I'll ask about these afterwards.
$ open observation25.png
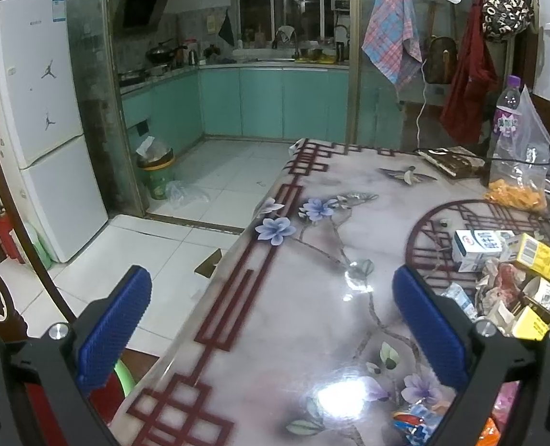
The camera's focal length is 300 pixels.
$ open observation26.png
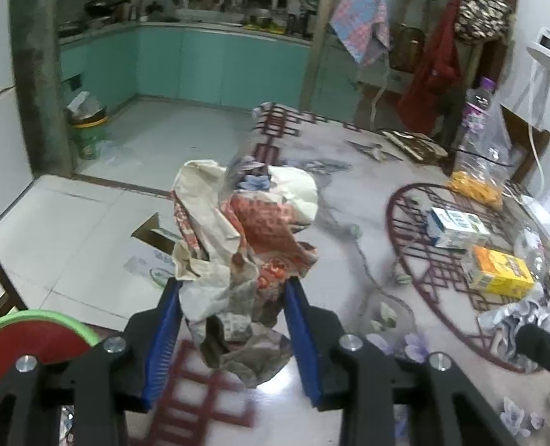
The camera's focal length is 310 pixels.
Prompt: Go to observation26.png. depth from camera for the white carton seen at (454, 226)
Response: ~0.41 metres.

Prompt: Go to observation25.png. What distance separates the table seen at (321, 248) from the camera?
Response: ~0.41 metres.

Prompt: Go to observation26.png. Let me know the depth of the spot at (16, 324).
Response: ~0.27 metres.

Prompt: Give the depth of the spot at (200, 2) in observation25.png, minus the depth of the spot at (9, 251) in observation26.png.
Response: 1.48 metres.

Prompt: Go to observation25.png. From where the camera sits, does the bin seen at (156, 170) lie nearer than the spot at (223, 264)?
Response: No.

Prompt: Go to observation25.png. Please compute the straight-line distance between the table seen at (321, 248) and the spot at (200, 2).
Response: ~3.31 metres.

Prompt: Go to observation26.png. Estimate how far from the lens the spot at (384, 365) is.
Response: ~0.07 metres.

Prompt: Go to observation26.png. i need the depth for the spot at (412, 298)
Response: ~0.34 metres.

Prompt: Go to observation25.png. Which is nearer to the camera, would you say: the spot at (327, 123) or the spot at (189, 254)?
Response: The spot at (189, 254).

